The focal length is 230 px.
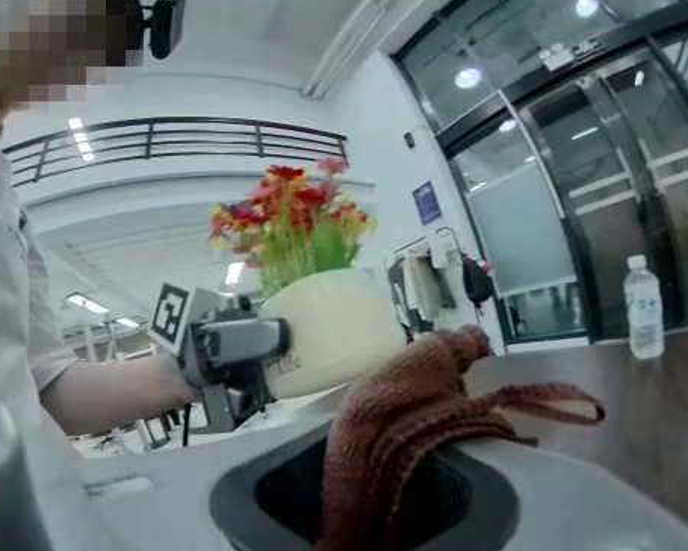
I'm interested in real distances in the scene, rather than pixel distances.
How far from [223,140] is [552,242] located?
3.774 m

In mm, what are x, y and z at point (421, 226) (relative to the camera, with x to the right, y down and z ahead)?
(893, -590, 2585)

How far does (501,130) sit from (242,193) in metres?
2.768

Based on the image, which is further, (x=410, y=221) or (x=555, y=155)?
(x=410, y=221)

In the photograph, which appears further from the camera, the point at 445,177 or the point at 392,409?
the point at 445,177

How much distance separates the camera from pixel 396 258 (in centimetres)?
261.1

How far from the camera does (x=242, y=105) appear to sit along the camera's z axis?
2.809 meters

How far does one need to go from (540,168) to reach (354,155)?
2.521 metres

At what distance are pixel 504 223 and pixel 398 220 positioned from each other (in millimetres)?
1262

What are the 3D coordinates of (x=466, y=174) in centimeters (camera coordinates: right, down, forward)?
(139.3, -121.1, 237.9)

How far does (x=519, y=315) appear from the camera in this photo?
2098 millimetres

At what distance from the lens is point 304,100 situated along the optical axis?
135.51 inches

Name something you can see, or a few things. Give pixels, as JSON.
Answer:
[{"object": "bottle", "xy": [644, 309]}, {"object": "pot", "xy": [328, 329]}, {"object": "cloth", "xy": [396, 432]}]

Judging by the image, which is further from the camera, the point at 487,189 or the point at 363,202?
the point at 363,202

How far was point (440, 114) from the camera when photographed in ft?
8.230

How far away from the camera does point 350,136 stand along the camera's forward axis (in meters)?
3.391

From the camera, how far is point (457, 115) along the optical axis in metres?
2.330

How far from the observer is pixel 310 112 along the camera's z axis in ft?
11.170
